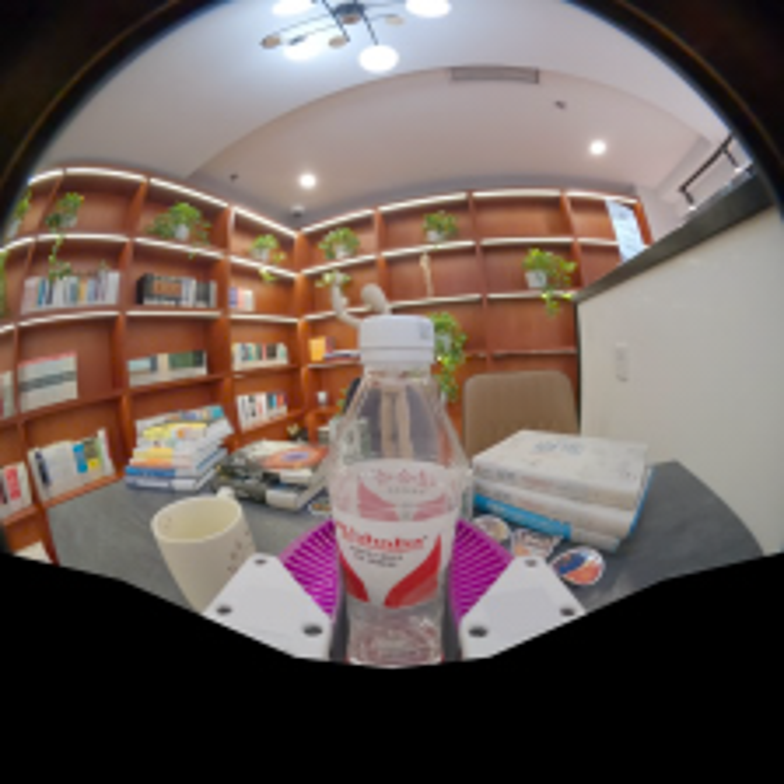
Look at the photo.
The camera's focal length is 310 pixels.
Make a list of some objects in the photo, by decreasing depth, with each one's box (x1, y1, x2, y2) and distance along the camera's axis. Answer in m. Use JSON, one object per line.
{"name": "green potted plant", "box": [318, 228, 360, 259], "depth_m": 2.336}
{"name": "wooden bookshelf", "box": [0, 164, 651, 494], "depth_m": 2.222}
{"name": "green potted plant", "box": [430, 312, 466, 402], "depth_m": 2.212}
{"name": "green potted plant", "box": [248, 234, 284, 262], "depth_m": 2.133}
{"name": "green potted plant", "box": [424, 210, 458, 242], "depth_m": 2.114}
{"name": "green potted plant", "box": [522, 248, 578, 315], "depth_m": 1.879}
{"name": "green potted plant", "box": [147, 203, 210, 245], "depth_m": 1.293}
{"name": "brown chair", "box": [462, 371, 578, 458], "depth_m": 0.960}
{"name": "book", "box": [472, 430, 648, 511], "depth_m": 0.297}
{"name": "round sticker", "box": [550, 546, 606, 584], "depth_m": 0.232}
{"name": "book", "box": [472, 469, 651, 539], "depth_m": 0.232}
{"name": "white mug", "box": [150, 486, 256, 612], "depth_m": 0.167}

